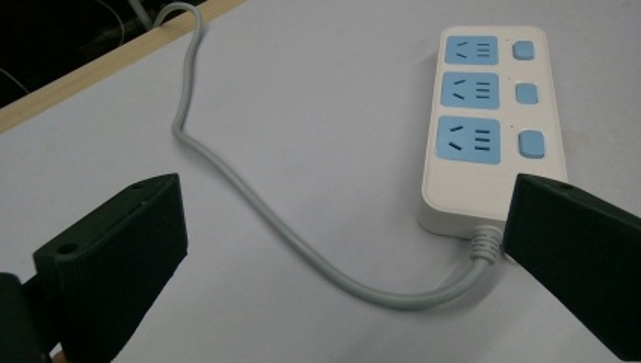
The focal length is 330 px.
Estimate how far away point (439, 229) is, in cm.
18.3
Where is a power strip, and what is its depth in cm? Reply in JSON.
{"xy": [495, 132], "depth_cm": 18.9}
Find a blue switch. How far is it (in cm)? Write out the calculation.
Pixel: (531, 138)
Endpoints: (519, 144), (543, 144)
Span in the image = 543 - 519 = 24 px
True span: about 1.2 cm
Distance = focal length * true span / span in the image = 330 * 1.2 / 24 = 16.5 cm
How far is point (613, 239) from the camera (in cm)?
6.6
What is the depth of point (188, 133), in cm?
27.7
